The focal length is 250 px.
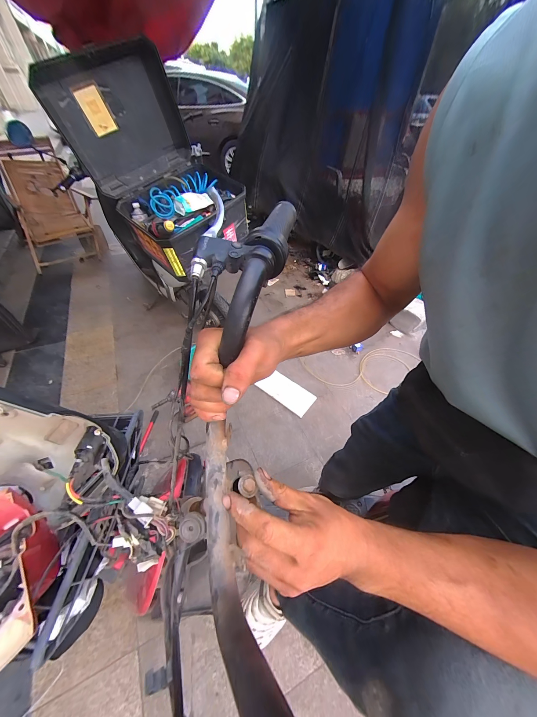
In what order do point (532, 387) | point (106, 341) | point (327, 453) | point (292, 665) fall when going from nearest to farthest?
point (532, 387) → point (292, 665) → point (327, 453) → point (106, 341)

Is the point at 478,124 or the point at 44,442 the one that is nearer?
the point at 478,124

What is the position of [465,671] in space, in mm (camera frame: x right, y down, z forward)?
(181, 289, 227)

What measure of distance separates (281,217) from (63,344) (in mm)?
1999

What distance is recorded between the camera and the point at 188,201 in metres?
0.96

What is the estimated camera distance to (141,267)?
183.8cm

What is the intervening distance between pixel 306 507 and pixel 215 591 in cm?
10.2

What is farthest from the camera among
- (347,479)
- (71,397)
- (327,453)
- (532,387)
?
(71,397)

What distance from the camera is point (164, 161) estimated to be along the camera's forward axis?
3.576 ft

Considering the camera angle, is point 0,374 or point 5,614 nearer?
point 5,614

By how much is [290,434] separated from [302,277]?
170.6 cm

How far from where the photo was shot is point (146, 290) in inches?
79.93

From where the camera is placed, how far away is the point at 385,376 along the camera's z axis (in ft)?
5.53

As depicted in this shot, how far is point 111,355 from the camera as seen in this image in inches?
64.98

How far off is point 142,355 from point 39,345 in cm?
66.0

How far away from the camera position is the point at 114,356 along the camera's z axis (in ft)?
5.38

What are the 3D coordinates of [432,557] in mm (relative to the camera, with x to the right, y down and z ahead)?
(159, 194, 240)

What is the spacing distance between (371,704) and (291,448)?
1044 mm

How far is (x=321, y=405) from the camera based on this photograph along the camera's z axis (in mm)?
1491

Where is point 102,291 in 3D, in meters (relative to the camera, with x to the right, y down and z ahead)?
(-1.349, -0.540, 1.997)

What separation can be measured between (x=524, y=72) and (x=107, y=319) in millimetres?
2217

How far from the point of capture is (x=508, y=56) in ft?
0.55

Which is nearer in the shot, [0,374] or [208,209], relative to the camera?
[208,209]
